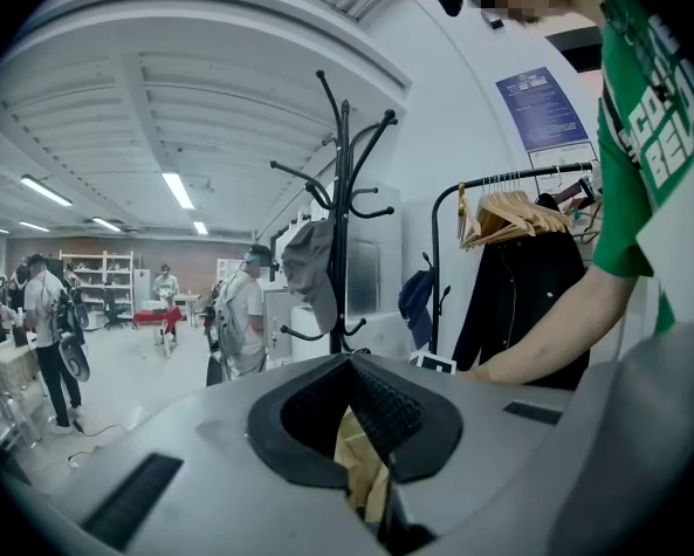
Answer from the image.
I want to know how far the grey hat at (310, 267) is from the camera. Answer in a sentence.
Seen from the camera, the grey hat at (310, 267) lies at a depth of 39.5 centimetres.

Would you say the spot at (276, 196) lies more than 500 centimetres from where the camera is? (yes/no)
no

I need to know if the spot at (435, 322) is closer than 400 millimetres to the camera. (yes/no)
no

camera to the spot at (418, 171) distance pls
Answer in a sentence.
The spot at (418, 171) appears at a camera distance of 92.2 centimetres.

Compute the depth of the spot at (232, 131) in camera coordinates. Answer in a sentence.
The range from the camera to the spot at (232, 131) is 127.9 centimetres.

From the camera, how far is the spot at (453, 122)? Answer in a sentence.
The depth of the spot at (453, 122) is 69.4 centimetres.

